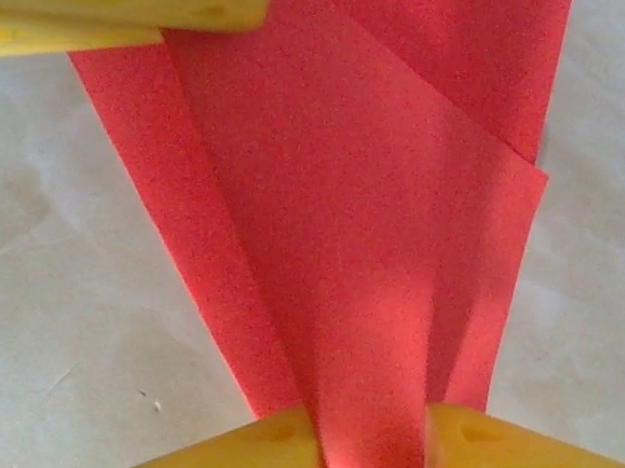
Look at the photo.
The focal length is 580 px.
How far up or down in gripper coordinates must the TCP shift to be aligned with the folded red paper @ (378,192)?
Up 30 millimetres.

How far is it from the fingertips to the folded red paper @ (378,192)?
40 millimetres.

